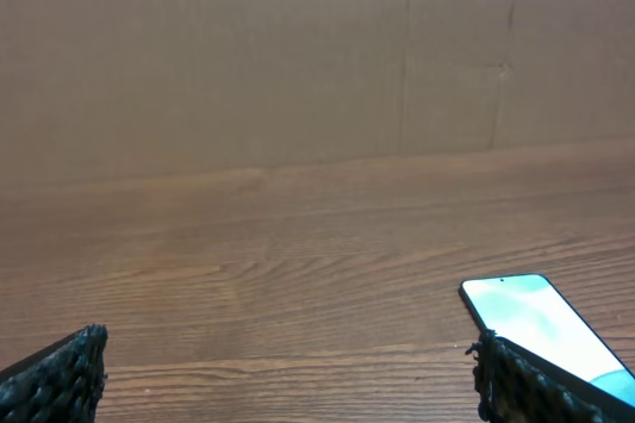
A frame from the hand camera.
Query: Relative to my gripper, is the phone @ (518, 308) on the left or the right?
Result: right
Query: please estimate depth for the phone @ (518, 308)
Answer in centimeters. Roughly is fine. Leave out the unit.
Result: 31
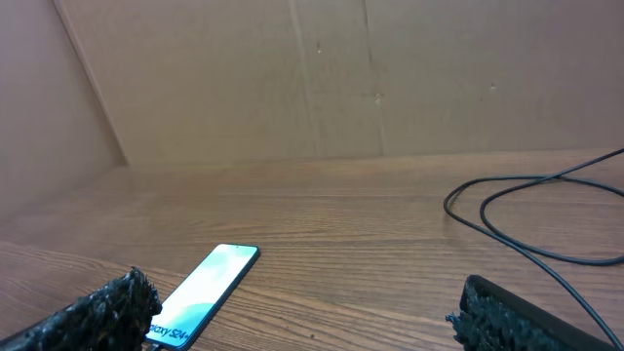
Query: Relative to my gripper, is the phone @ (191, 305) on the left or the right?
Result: left
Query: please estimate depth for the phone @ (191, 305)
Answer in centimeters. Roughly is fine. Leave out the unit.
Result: 36
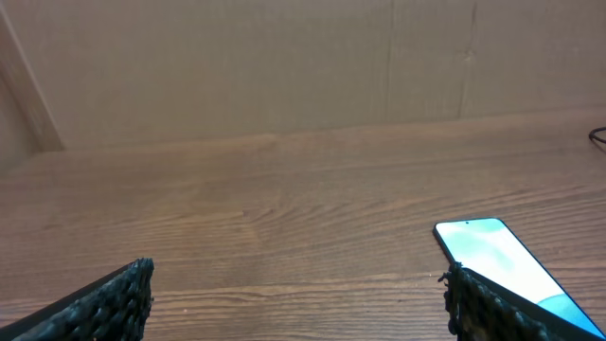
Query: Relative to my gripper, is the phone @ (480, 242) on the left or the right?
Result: right
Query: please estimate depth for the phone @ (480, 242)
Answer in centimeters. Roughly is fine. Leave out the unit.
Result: 31
